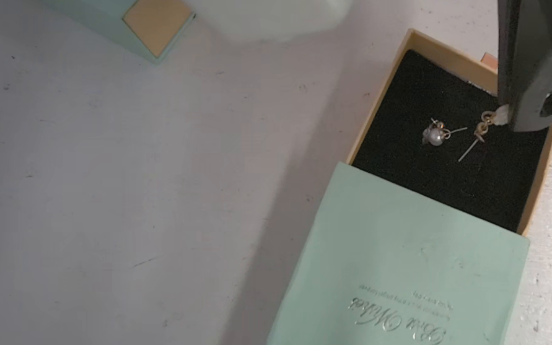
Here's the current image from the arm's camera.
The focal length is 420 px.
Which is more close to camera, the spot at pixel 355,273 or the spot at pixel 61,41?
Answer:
The spot at pixel 355,273.
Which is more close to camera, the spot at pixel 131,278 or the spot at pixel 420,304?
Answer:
The spot at pixel 420,304.
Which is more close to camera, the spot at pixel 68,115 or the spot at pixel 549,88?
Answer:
The spot at pixel 549,88.
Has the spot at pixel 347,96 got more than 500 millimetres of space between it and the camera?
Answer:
No.
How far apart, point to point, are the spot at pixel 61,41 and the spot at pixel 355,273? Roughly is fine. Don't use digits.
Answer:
One hundred seventy millimetres.
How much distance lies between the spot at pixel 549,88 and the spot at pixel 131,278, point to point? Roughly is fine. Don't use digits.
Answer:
One hundred eighty-one millimetres.
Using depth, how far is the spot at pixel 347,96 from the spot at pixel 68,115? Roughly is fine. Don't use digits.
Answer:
One hundred twenty-four millimetres.
